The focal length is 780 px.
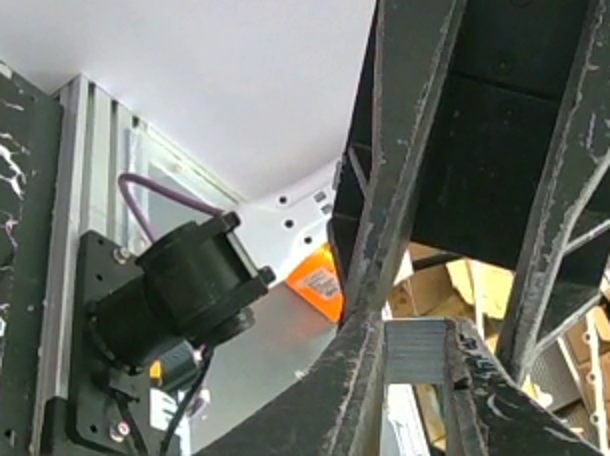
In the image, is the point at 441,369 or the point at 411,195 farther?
the point at 411,195

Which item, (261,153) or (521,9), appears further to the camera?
(261,153)

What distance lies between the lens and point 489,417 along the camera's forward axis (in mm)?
92

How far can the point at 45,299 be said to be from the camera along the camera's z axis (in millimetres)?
624

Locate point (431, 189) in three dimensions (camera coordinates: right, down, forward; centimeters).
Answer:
(3.6, -1.1, 21.7)

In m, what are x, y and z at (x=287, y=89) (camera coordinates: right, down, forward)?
(-0.018, -0.157, 0.894)

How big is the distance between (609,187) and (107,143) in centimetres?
67.3

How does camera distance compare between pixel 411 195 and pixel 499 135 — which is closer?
pixel 411 195

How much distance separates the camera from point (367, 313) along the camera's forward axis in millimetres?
148

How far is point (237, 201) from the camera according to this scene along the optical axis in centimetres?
98.1

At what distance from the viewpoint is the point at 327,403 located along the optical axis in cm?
9.9

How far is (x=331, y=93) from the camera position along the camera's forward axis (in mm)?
909

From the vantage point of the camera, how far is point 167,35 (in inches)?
32.07

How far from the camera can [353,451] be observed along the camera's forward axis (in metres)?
0.085

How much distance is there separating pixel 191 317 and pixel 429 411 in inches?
24.55

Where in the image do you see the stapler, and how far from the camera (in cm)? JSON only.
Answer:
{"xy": [421, 353], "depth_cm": 14.8}

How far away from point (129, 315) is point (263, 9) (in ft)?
1.184

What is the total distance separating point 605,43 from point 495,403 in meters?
0.111
